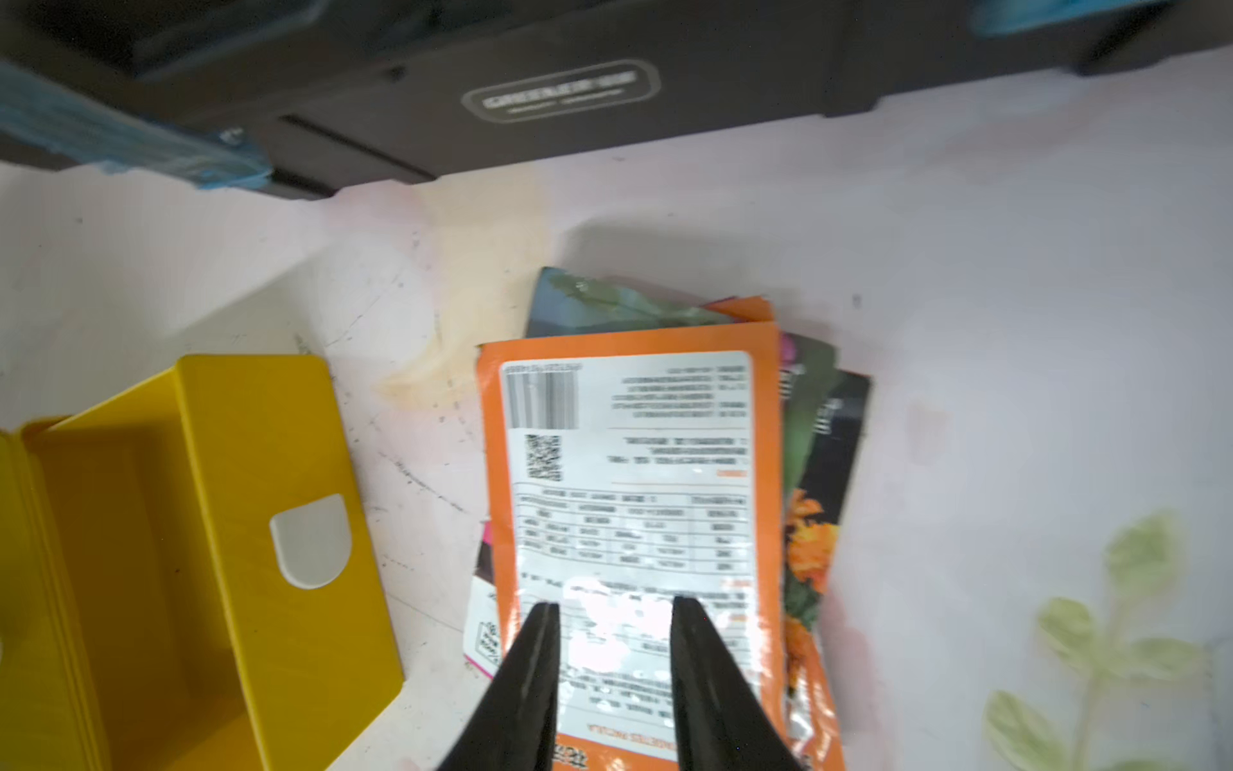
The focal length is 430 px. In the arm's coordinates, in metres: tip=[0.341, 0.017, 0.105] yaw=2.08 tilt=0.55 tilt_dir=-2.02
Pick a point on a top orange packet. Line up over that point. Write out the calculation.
Top orange packet: at (634, 468)
Going straight down, the gripper lands at: (672, 525)
Error right in the image ≈ -0.014 m
Error up in the image ≈ 0.019 m
Image right, in the arm's axes = (cos(yaw), sin(yaw)) = (cos(2.08), sin(2.08)) = (-0.487, 0.873)
Image up, in the arm's axes = (-sin(yaw), cos(yaw)) = (-0.873, -0.487)
Move = error right × image right + error up × image up = -0.014 × (-0.487, 0.873) + 0.019 × (-0.873, -0.487) = (-0.010, -0.021) m
Goal = tip + move = (0.341, 0.017) + (-0.010, -0.021) = (0.331, -0.004) m
Distance to move = √((-0.010)² + (-0.021)²) = 0.023 m
Already lined up (within 0.02 m)? 0.023 ≥ 0.02, so no
